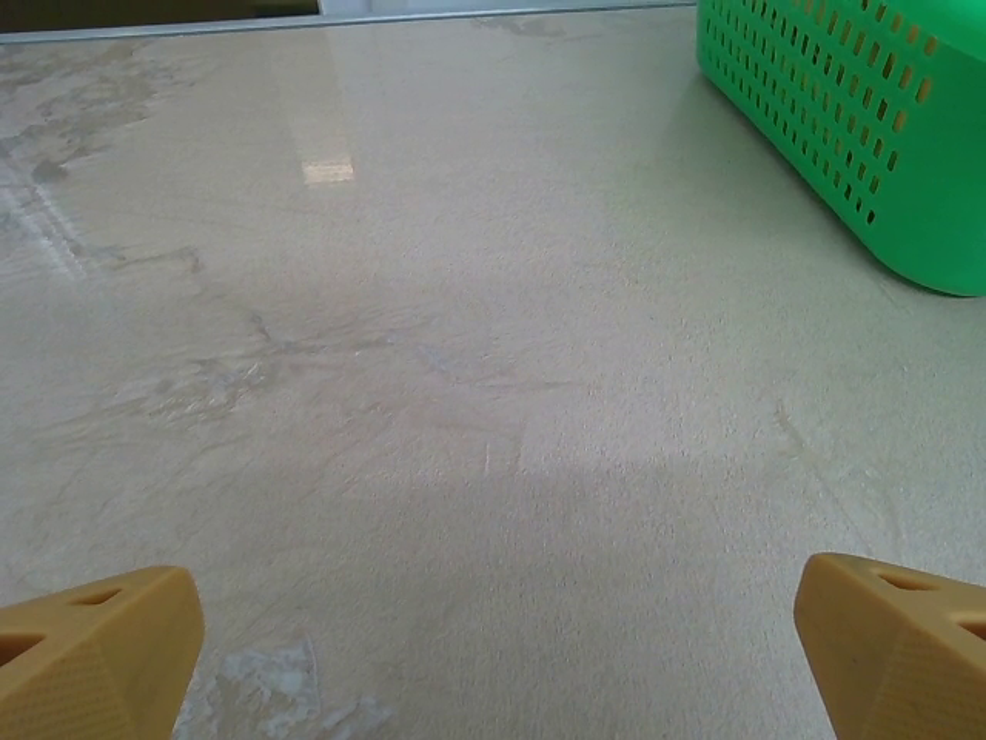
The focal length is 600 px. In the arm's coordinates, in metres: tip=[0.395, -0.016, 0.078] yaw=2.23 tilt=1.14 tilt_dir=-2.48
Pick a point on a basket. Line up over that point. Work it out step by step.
Basket: at (865, 88)
Where the gripper would land: (494, 675)
Gap right in the image: about 0.122 m
Gap up in the image: about 0.162 m
Image right, in the arm's axes = (cos(yaw), sin(yaw)) = (cos(2.23), sin(2.23)) = (-0.612, 0.790)
Image up, in the arm's axes = (-sin(yaw), cos(yaw)) = (-0.790, -0.612)
Move = gap right * image right + gap up * image up = 0.122 * (-0.612, 0.790) + 0.162 * (-0.790, -0.612) = (-0.203, -0.003) m
Goal = tip + move = (0.395, -0.016) + (-0.203, -0.003) = (0.192, -0.019) m
Distance to move = sqrt((-0.203)^2 + (-0.003)^2) = 0.203 m
Lined up to begin with (within 0.02 m)? 0.203 >= 0.02, so no
